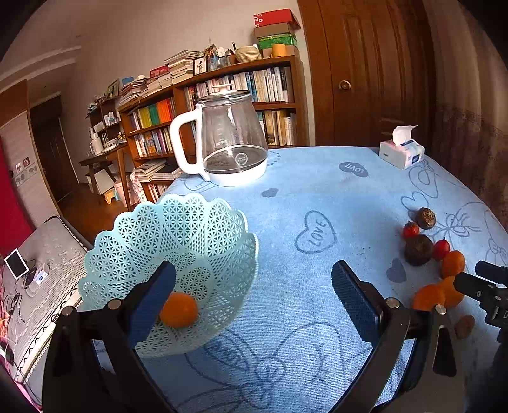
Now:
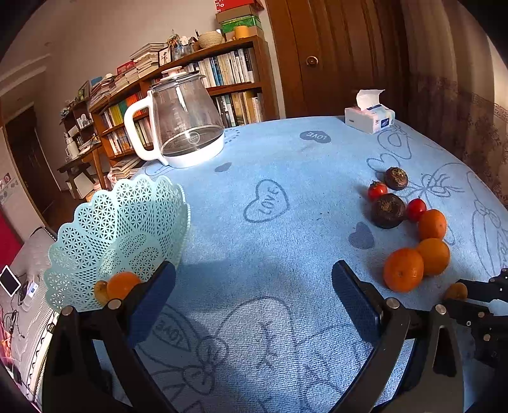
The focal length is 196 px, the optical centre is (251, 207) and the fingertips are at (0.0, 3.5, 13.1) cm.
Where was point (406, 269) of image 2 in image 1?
[432, 302]
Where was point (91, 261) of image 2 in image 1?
[130, 274]
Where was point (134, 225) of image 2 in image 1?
[180, 242]
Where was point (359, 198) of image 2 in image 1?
[395, 236]
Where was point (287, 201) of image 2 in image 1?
[334, 235]
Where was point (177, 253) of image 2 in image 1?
[243, 282]
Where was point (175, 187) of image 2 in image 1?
[234, 212]
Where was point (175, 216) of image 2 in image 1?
[232, 240]
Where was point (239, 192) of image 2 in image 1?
[289, 221]
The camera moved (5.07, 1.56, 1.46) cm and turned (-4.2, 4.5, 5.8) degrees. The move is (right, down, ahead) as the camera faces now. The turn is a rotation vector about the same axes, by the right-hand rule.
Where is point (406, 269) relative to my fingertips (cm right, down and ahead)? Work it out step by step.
Match in image 1: (432, 302)
Lens distortion: too large to triangulate
Estimated depth ~ 11.4 cm
Right of the camera ~ 12.3 cm
Down from the camera ~ 4.9 cm
From the fingertips = (right, down, depth) - fingertips = (12.3, 4.9, 11.4) - (0.0, 3.5, 13.1) = (12.3, 1.4, -1.7) cm
Would the fingertips close on that exact spot? no
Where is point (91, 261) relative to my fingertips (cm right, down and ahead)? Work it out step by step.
Match in image 1: (130, 274)
Lens distortion: too large to triangulate
Estimated depth ~ 19.0 cm
Right of the camera ~ -21.7 cm
Down from the camera ~ 7.3 cm
From the fingertips = (right, down, depth) - fingertips = (-21.7, 7.3, 19.0) - (0.0, 3.5, 13.1) = (-21.7, 3.8, 5.9) cm
Would the fingertips close on that exact spot? no
